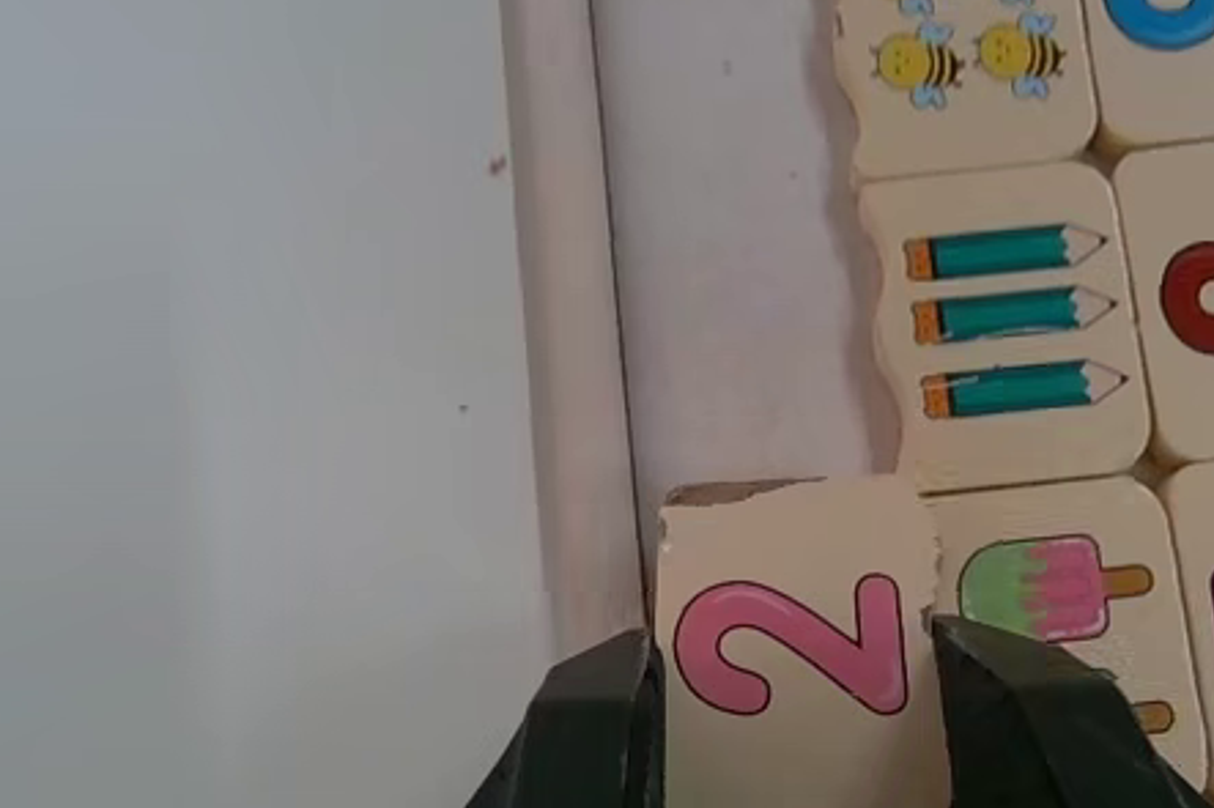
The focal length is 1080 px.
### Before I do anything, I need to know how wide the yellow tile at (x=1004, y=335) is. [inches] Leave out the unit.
1.1

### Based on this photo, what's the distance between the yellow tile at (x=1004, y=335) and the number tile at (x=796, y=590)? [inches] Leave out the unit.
1.5

